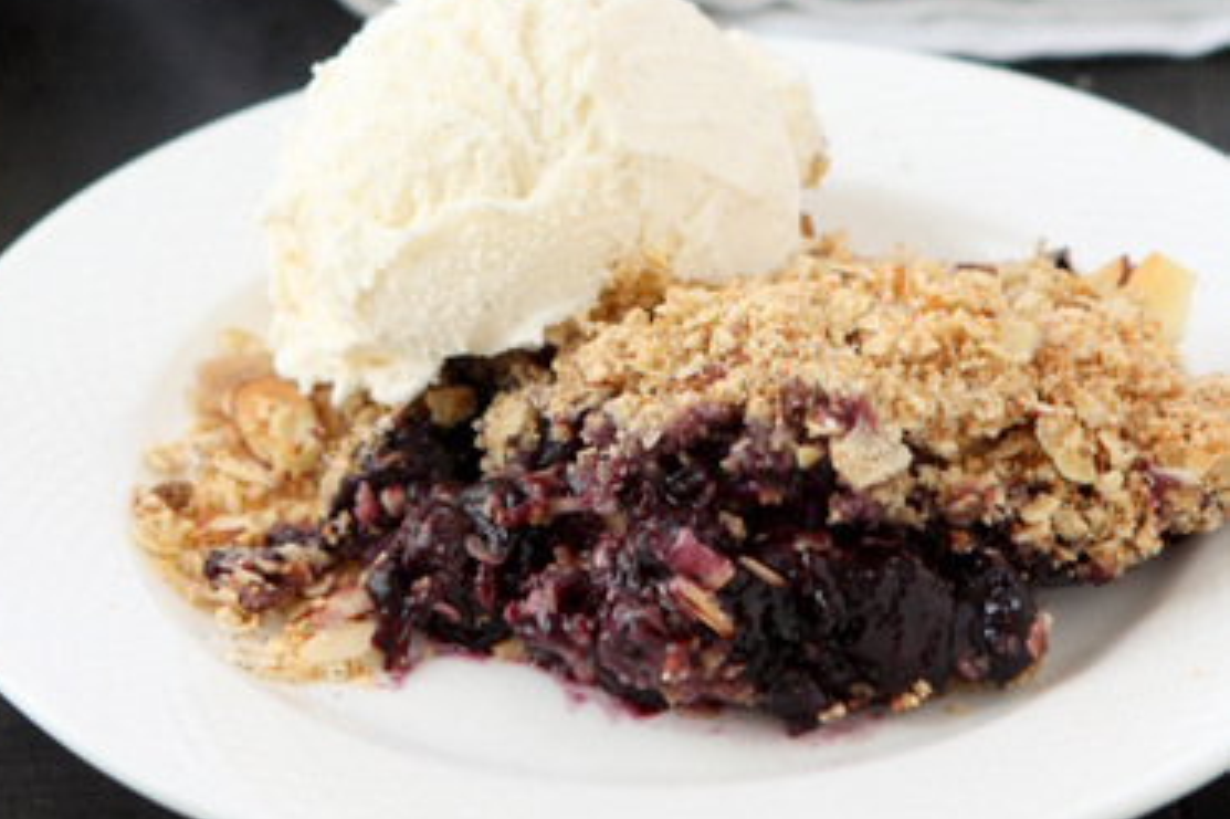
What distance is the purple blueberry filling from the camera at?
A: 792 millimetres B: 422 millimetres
B
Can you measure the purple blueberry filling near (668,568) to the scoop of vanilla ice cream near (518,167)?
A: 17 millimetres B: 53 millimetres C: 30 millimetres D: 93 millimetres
B
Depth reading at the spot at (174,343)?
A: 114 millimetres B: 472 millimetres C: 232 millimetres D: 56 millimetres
B
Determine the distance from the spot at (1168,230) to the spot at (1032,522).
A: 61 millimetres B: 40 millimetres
A
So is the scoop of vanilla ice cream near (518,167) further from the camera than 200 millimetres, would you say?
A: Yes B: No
A
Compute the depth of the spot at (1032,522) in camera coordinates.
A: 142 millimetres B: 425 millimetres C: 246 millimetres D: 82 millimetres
B
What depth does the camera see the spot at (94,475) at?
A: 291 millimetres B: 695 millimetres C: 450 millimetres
C
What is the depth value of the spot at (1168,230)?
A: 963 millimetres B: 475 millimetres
B
